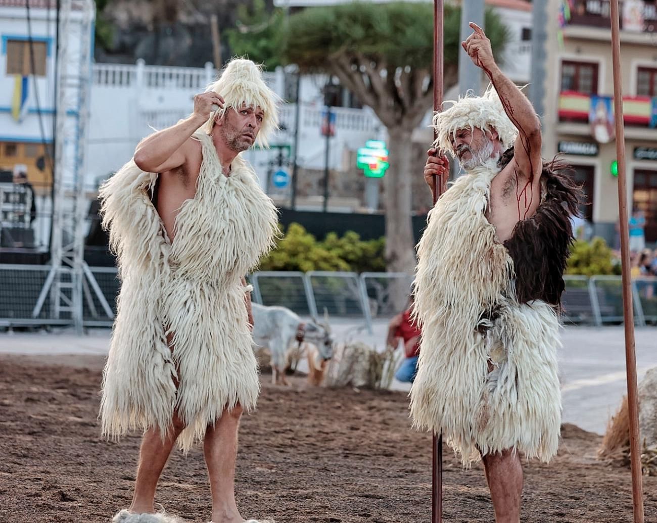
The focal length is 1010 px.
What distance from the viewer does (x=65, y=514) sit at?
438 centimetres

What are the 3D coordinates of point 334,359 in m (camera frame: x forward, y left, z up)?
(10.11, -0.06, -0.98)

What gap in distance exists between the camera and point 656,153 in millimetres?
35688

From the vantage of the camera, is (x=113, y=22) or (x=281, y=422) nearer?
(x=281, y=422)

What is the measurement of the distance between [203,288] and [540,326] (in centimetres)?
138

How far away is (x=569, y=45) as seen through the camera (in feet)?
117

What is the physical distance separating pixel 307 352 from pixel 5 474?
587cm

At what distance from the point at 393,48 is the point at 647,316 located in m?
6.89

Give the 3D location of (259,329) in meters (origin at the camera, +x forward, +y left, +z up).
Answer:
(10.31, 0.71, -0.69)

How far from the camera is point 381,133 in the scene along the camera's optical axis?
34.7 metres

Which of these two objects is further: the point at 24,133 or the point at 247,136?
the point at 24,133

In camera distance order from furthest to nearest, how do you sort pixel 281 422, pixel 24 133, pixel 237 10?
pixel 237 10 → pixel 24 133 → pixel 281 422

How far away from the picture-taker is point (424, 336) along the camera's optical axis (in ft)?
13.8

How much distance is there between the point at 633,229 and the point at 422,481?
22461 mm

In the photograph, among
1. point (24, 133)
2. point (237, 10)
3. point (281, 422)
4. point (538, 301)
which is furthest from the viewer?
point (237, 10)

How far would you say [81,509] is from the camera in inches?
177

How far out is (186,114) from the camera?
105 feet

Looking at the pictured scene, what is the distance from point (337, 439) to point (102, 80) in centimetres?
2919

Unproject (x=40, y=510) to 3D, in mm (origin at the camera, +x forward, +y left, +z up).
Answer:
(4422, 1258, -1087)

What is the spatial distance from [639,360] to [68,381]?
7341 mm

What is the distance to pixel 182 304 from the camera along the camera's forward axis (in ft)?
13.7

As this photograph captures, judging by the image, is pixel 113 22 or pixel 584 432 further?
pixel 113 22

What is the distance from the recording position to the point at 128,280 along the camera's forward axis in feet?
14.1
